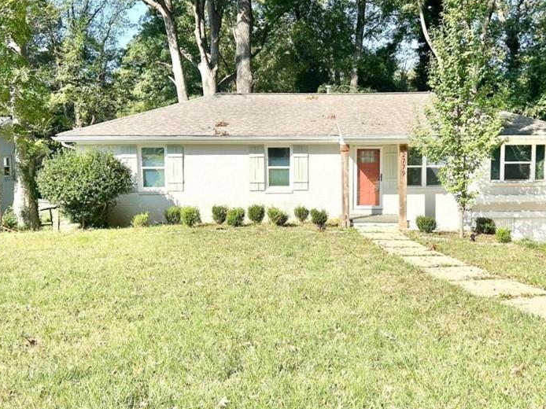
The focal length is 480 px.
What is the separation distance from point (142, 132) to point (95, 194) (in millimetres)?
2207

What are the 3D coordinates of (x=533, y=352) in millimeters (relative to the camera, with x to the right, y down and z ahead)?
(2245, 1280, 3950)

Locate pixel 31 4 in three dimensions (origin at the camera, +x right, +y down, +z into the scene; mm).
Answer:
(-6256, -5252, 13053)

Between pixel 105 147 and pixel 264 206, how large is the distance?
481 centimetres

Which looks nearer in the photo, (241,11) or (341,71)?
(241,11)

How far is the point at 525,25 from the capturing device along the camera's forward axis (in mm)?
20655

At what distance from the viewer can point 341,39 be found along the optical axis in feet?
78.8

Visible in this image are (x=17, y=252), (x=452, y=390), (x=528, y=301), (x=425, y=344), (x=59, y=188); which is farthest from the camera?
(x=59, y=188)

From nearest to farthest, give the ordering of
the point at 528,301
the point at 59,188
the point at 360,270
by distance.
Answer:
the point at 528,301, the point at 360,270, the point at 59,188

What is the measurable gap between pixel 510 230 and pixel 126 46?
25.0 m

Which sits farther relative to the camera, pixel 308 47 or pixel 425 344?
pixel 308 47

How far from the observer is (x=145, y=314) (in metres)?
5.35

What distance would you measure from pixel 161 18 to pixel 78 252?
18962 mm

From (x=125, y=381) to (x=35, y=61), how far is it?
28.0 m

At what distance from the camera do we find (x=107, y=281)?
6876 mm

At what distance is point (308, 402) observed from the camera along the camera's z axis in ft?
10.7

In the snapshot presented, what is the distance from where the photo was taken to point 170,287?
21.4 ft

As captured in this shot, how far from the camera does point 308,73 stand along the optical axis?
84.0 feet

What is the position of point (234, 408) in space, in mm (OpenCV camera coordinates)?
(-241, 1342, 3211)

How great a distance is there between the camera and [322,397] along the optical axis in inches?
130

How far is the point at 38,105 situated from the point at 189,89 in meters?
14.5

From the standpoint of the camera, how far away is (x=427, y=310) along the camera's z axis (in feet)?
17.4

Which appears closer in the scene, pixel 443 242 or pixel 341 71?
pixel 443 242
